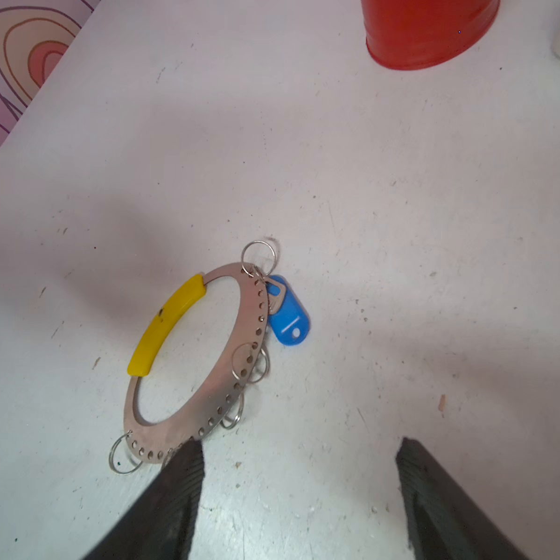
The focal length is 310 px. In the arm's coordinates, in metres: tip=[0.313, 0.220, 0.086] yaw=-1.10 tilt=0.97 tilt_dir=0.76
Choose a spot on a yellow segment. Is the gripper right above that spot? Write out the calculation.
Yellow segment: at (191, 292)
Where the gripper would land: (349, 450)
Offset right in the picture: about -0.109 m
Offset up in the picture: about 0.095 m
Picture right, in the arm's axes = (cos(yaw), sin(yaw)) = (cos(-1.10), sin(-1.10)) = (0.454, -0.891)
Picture up, in the arm's axes = (-sin(yaw), cos(yaw)) = (0.891, 0.454)
Move = offset right * picture right + offset up * picture up = -0.109 * (0.454, -0.891) + 0.095 * (0.891, 0.454) = (0.035, 0.140) m
New position = tip + move = (0.313, 0.220) + (0.035, 0.140) = (0.348, 0.360) m
Length of the move = sqrt(0.035^2 + 0.140^2) = 0.144 m
Lined up (within 0.02 m)? 0.144 >= 0.02, so no
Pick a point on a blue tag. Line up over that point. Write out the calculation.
Blue tag: at (290, 323)
Where the gripper would land: (349, 450)
Offset right in the picture: about -0.030 m
Offset up in the picture: about 0.064 m
Picture right, in the arm's axes = (cos(yaw), sin(yaw)) = (cos(-1.10), sin(-1.10)) = (0.454, -0.891)
Picture up, in the arm's axes = (-sin(yaw), cos(yaw)) = (0.891, 0.454)
Move = offset right * picture right + offset up * picture up = -0.030 * (0.454, -0.891) + 0.064 * (0.891, 0.454) = (0.043, 0.056) m
New position = tip + move = (0.313, 0.220) + (0.043, 0.056) = (0.356, 0.276) m
Length of the move = sqrt(0.043^2 + 0.056^2) = 0.071 m
Already lined up (within 0.02 m)? 0.071 >= 0.02, so no
